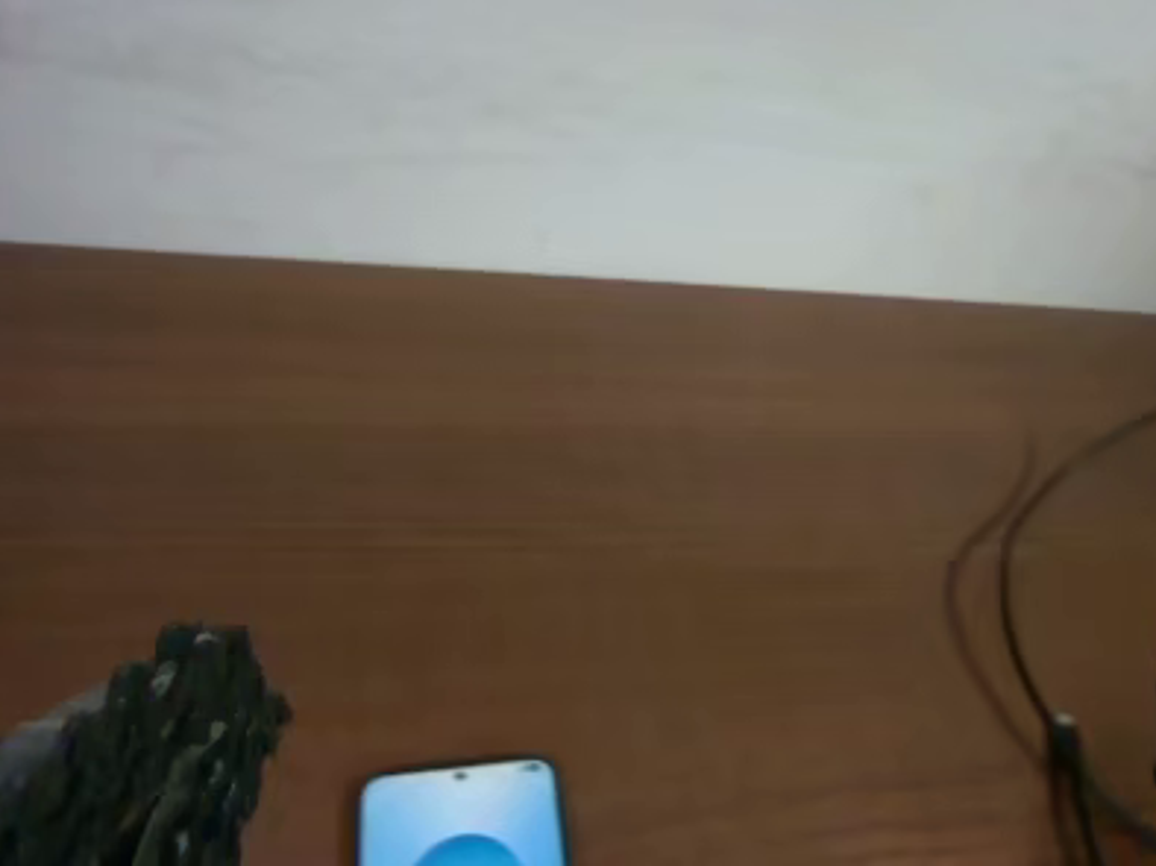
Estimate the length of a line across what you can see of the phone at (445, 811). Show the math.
True size ≈ 7.4 cm
Opposite edges: (359, 811), (558, 811)
Size in the image = 558 − 359 = 199 px
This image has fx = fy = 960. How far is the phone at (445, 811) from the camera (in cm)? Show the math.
Depth = focal length × true size / size in the image = 960 × 7.4 / 199 = 35.7 cm
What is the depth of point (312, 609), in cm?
41.7
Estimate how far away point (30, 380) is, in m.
0.47
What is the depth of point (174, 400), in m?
0.49
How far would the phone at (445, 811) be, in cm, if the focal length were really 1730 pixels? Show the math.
Depth = focal length × true size / size in the image = 1730 × 7.4 / 199 = 64.3 cm
